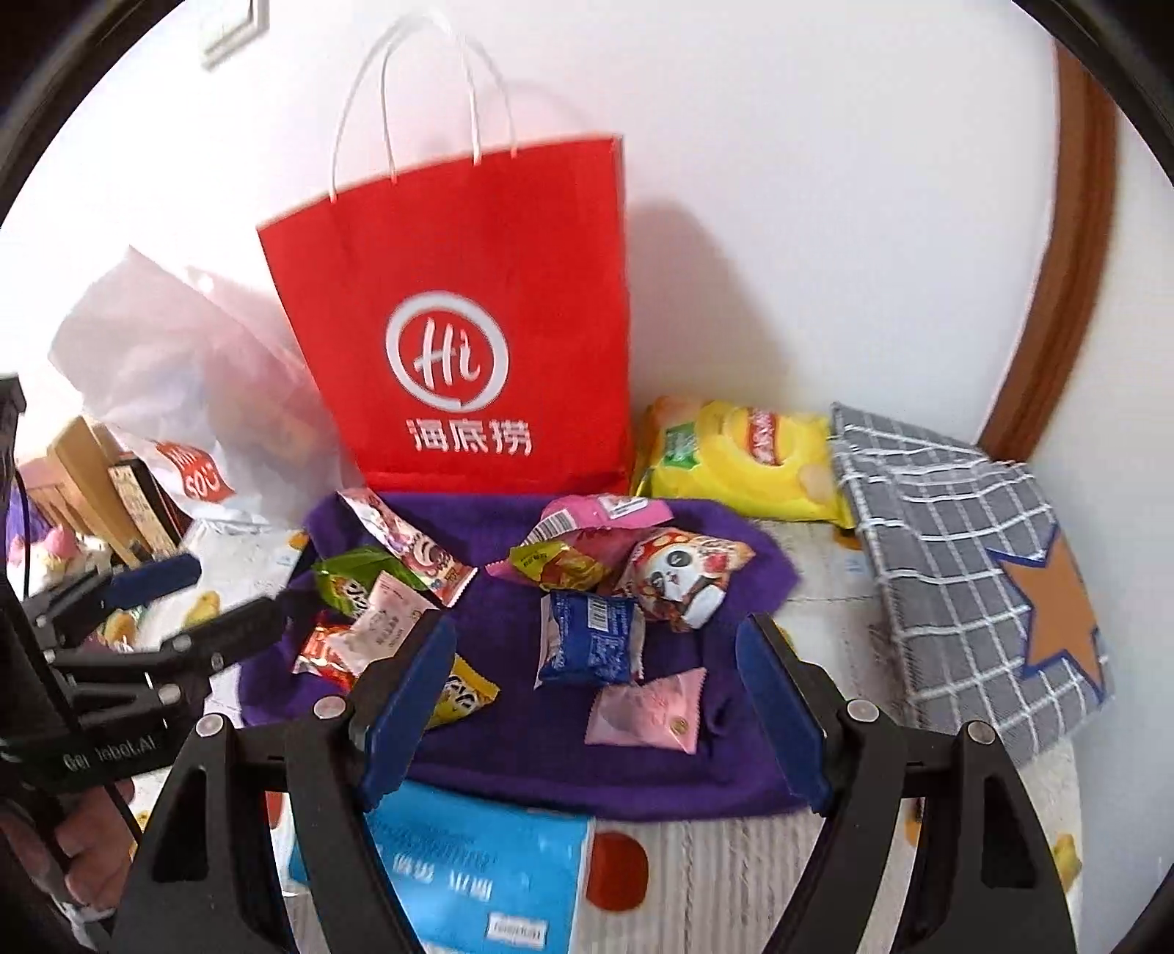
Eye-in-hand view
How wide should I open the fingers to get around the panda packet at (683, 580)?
Roughly 6.3 centimeters.
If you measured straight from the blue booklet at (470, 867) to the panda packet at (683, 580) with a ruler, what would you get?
Roughly 19.6 centimeters.
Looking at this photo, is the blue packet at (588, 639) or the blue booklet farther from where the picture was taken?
The blue packet.
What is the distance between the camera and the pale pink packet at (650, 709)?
Roughly 23.3 centimeters.
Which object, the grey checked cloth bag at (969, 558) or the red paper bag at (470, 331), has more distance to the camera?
The grey checked cloth bag.
